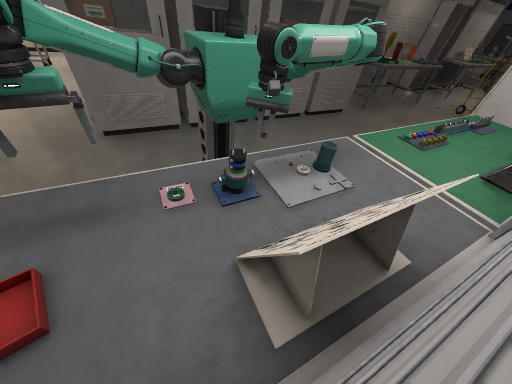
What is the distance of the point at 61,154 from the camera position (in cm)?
203.2

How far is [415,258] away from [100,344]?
0.73 metres

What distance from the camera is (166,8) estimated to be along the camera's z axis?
228.2 cm

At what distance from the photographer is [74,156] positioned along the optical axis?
2.03 m

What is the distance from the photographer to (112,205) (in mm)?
561

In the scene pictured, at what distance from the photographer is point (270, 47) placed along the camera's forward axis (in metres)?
0.42

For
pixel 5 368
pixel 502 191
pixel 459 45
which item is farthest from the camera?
pixel 459 45

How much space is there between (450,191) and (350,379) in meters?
0.92

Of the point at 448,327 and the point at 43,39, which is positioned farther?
the point at 43,39

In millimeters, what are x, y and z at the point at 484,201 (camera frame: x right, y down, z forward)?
(873, 36, 771)

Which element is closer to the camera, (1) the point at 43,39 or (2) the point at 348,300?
(2) the point at 348,300

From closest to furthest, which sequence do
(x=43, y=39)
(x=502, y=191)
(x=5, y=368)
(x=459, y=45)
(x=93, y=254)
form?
(x=5, y=368)
(x=93, y=254)
(x=43, y=39)
(x=502, y=191)
(x=459, y=45)

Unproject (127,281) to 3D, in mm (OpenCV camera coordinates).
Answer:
(-268, 186, 421)

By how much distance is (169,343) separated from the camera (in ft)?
1.16

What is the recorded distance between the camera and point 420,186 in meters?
0.80

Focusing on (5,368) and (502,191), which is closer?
(5,368)

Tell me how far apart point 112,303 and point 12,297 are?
17.6cm

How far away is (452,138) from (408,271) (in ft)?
3.85

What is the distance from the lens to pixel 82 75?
1.91 m

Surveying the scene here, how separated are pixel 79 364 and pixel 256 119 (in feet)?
10.39

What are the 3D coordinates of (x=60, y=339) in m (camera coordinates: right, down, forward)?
(-0.331, 0.250, 0.342)

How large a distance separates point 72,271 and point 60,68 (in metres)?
5.52

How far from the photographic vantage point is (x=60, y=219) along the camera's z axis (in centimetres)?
51.1
